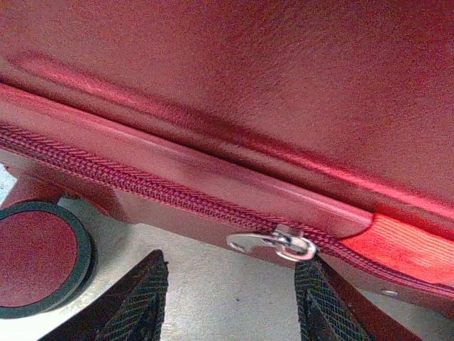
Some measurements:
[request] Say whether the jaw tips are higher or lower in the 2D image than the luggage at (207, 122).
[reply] lower
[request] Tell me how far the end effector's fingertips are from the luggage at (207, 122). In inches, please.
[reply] 2.1
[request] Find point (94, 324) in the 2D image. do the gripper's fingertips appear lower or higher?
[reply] higher
